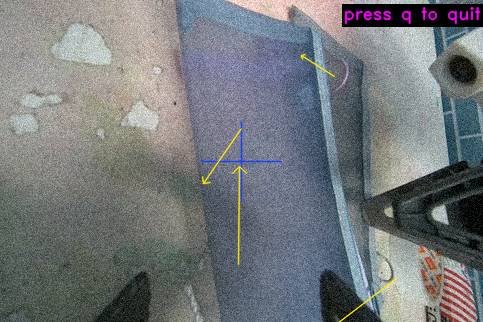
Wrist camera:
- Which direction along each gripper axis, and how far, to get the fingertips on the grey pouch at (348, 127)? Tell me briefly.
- 112 mm right, 4 mm up and 143 mm forward from the fingertips.
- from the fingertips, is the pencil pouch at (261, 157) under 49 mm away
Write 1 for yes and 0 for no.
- 0
